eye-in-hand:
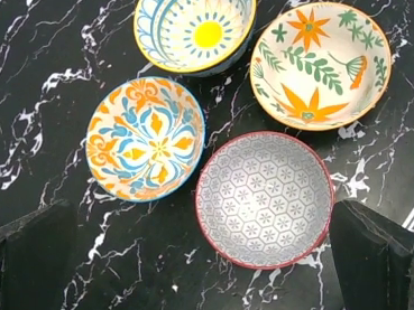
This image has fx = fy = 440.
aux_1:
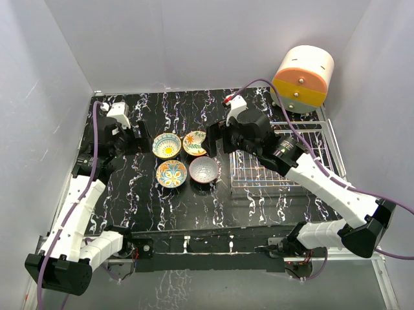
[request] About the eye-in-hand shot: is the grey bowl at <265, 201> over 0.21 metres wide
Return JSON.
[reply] {"answer": false}
